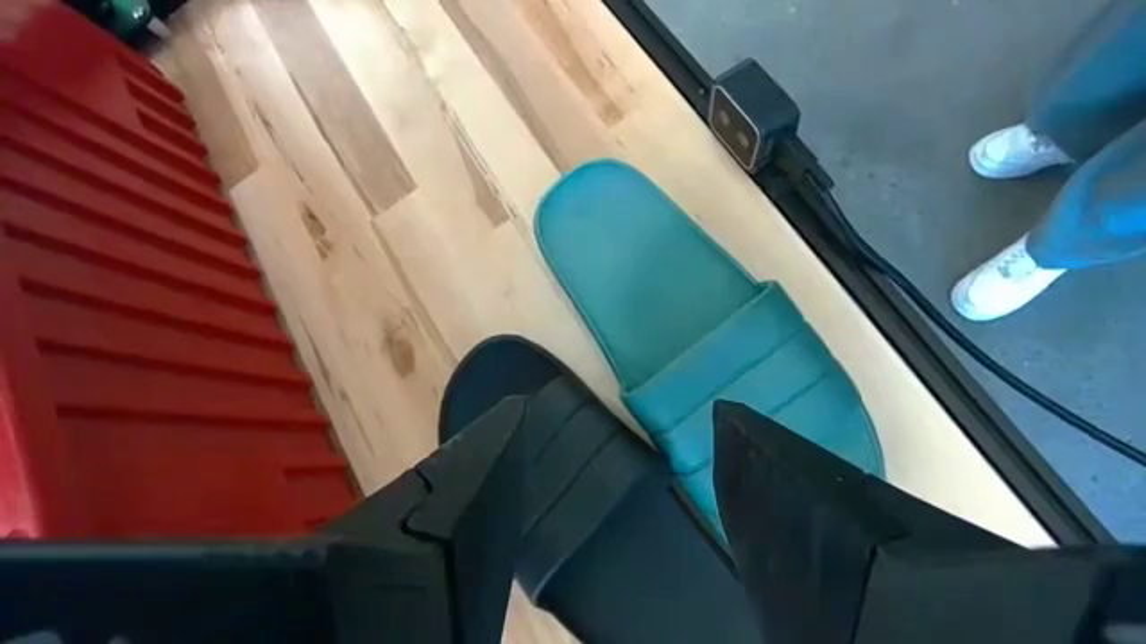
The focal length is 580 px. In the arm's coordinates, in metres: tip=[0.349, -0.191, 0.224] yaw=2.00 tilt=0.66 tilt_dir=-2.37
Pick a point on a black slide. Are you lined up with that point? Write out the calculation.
Black slide: pixel (616, 492)
Spot straight below the gripper: (701, 464)
Error right in the image: about -0.040 m
Error up in the image: about -0.015 m
Image right, in the arm's axes = (cos(yaw), sin(yaw)) = (cos(2.00), sin(2.00)) = (-0.416, 0.909)
Image up, in the arm's axes = (-sin(yaw), cos(yaw)) = (-0.909, -0.416)
Move = error right * image right + error up * image up = -0.040 * (-0.416, 0.909) + (-0.015) * (-0.909, -0.416) = (0.030, -0.030) m
Goal = tip + move = (0.349, -0.191) + (0.030, -0.030) = (0.379, -0.221) m
Length of the move = sqrt(0.030^2 + (-0.030)^2) = 0.042 m
Lined up (within 0.02 m)? 0.042 >= 0.02, so no
